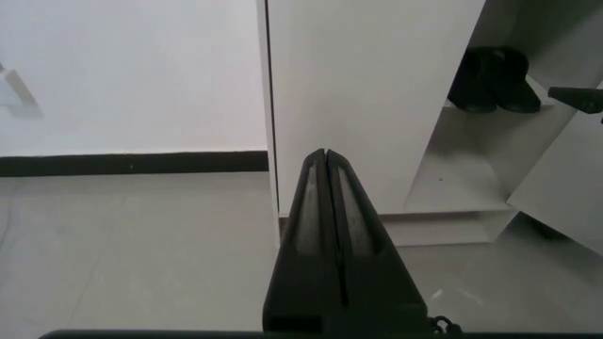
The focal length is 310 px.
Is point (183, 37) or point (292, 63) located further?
point (183, 37)

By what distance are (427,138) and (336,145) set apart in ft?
0.370

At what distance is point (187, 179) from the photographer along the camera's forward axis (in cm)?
65.5

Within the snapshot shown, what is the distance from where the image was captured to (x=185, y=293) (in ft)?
1.669

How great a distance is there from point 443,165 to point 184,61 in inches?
18.86

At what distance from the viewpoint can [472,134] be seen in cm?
57.1

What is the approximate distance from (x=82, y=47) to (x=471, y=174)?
26.70 inches

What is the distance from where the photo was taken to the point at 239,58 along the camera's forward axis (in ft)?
1.686

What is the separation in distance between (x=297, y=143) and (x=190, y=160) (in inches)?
13.45

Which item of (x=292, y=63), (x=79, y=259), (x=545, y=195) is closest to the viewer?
(x=292, y=63)

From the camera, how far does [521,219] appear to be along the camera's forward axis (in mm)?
626

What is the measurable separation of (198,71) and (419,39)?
0.371 metres

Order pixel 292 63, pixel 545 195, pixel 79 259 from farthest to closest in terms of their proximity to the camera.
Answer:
pixel 79 259
pixel 545 195
pixel 292 63

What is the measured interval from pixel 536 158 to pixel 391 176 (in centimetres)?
20.7

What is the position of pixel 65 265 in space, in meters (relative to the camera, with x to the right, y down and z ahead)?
(-0.413, 0.164, 0.537)

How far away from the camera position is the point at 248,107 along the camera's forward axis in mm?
576

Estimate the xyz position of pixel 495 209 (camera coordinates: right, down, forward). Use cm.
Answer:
(31.2, 5.9, 48.1)

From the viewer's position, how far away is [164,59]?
510 millimetres

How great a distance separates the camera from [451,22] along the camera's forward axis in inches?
11.28

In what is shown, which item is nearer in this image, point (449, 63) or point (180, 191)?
point (449, 63)

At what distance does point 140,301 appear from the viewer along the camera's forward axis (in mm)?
499

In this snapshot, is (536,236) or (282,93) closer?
(282,93)

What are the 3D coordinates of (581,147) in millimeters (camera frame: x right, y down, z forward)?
(357, -32, 379)
